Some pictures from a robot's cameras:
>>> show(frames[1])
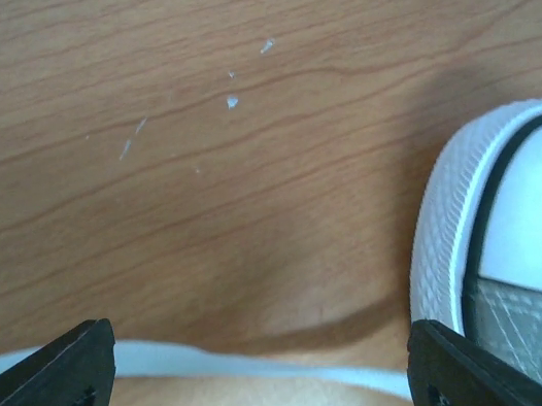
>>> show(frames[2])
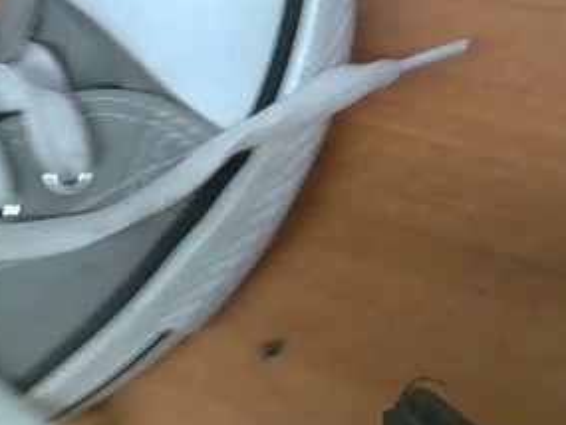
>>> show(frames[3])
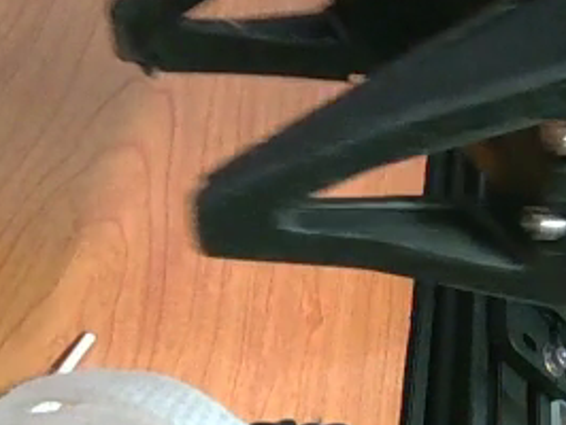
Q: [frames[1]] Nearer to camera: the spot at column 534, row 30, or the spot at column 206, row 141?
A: spot at column 206, row 141
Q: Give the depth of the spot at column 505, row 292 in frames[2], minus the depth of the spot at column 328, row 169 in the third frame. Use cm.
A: 3.1
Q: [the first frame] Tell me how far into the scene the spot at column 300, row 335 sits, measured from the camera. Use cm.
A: 13.4
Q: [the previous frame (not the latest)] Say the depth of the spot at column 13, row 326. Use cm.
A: 15.3
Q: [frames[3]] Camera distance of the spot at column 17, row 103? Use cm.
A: 23.7
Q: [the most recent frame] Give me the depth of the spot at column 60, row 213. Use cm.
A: 23.4
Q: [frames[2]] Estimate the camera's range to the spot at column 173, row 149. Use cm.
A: 15.5
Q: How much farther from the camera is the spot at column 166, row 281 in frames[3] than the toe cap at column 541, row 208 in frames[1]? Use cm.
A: 13.6
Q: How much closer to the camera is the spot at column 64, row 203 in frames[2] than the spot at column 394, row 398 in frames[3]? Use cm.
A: 15.7
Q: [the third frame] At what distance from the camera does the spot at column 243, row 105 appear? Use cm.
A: 31.1
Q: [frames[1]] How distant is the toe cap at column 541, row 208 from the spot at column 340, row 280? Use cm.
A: 6.3
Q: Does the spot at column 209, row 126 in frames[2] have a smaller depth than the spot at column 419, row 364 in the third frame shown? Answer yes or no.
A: yes
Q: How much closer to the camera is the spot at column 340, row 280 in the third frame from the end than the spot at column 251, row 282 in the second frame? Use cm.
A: 4.1
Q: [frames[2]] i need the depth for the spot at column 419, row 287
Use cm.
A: 17.1
